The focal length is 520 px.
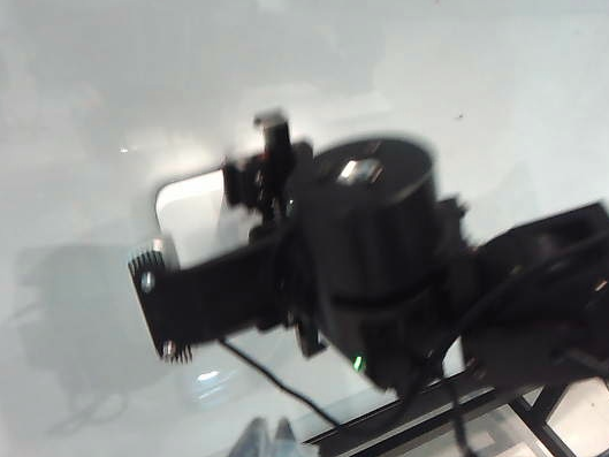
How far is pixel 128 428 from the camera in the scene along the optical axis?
515 mm

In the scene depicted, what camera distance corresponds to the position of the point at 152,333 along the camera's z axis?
29.3cm

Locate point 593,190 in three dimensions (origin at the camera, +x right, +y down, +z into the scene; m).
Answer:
(0.389, -0.051, 0.695)

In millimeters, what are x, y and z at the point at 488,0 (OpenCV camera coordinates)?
(148, -183, 418)

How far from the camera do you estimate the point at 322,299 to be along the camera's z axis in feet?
0.813

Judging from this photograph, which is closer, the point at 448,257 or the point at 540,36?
the point at 448,257

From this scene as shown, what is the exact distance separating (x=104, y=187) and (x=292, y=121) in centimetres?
14.2

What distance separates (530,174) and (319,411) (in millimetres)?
392

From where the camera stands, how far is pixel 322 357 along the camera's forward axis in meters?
0.609

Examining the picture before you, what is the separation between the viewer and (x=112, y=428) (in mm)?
503

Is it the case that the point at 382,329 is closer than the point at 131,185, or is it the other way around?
the point at 382,329

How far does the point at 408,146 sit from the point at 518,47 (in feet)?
1.008

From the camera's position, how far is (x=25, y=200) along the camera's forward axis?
1.115 feet

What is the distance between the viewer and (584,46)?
506mm

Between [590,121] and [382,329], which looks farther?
[590,121]

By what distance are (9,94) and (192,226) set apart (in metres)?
0.150

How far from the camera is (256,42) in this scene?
34.7 centimetres

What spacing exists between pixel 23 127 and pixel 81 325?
0.169 meters

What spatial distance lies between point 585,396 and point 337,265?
158.7cm

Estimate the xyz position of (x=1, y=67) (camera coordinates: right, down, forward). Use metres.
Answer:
(-0.164, -0.088, 0.290)

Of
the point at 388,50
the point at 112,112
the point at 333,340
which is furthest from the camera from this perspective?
the point at 388,50

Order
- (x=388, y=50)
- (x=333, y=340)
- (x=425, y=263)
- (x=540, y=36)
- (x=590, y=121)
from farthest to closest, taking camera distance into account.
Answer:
(x=590, y=121), (x=540, y=36), (x=388, y=50), (x=333, y=340), (x=425, y=263)

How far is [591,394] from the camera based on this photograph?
4.940ft
